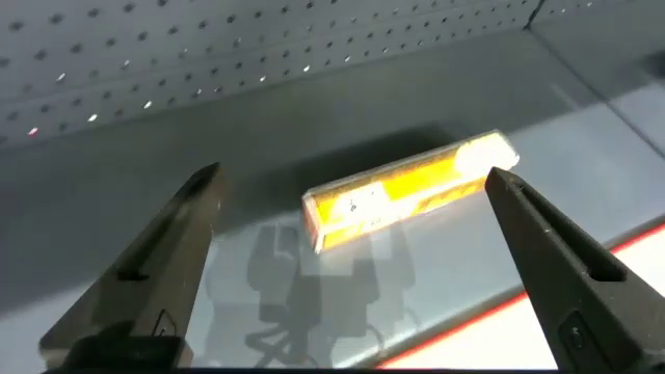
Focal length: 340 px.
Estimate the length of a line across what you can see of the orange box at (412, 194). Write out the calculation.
Physical size ≈ 5.1 cm
Edges: (400, 160), (420, 213)
Size in pixels = sqrt((420 - 400)^2 + (213 - 160)^2) = 57 px
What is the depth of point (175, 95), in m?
0.346
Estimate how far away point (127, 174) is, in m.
0.323
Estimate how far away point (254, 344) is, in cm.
25.1
